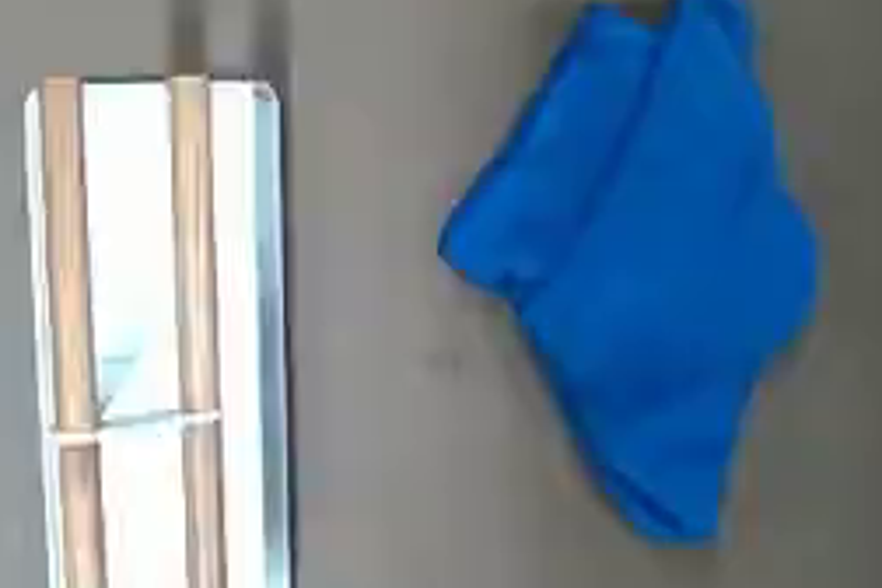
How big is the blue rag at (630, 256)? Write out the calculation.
Physical span ~ 18.8 cm
Edges: (563, 416), (740, 0)
Span in the image = sqrt((740 - 563)**2 + (416 - 0)**2) = 452 px
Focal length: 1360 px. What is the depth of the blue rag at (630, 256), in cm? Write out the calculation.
Depth = focal length * physical span / span in the image = 1360 * 18.8 / 452 = 56.6 cm
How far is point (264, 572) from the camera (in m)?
0.60
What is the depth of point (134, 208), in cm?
55.8
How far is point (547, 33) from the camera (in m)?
0.57
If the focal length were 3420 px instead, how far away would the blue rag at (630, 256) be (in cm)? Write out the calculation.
Depth = focal length * physical span / span in the image = 3420 * 18.8 / 452 = 142.2 cm
